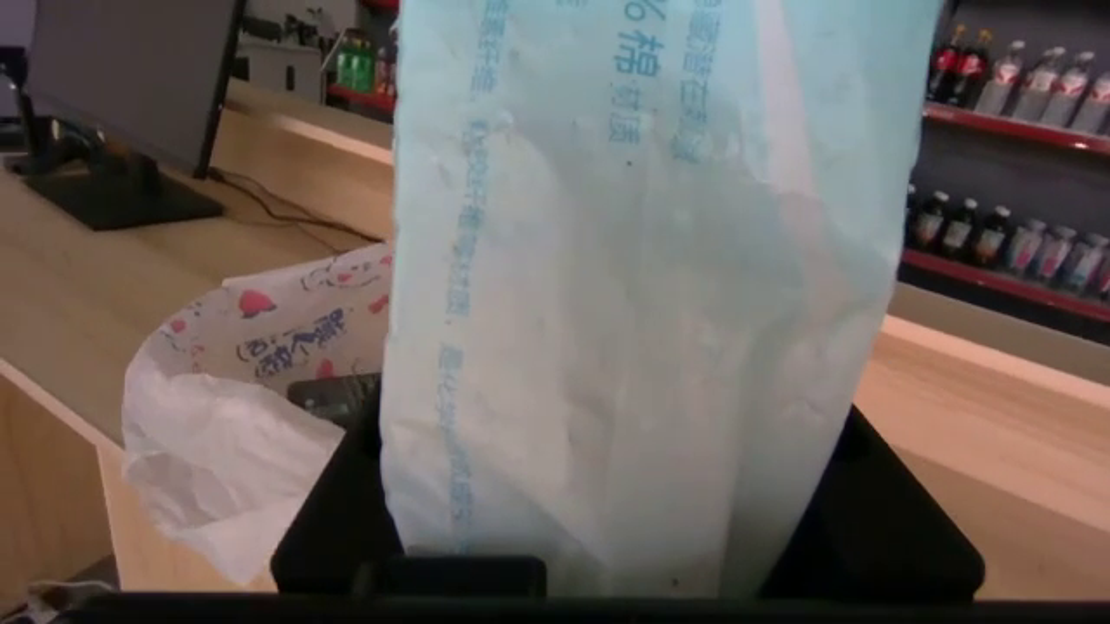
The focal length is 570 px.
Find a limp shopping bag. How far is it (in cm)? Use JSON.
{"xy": [229, 451], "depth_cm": 33.1}
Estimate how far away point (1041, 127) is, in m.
1.611
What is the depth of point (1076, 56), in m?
1.691
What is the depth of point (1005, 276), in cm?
175.1
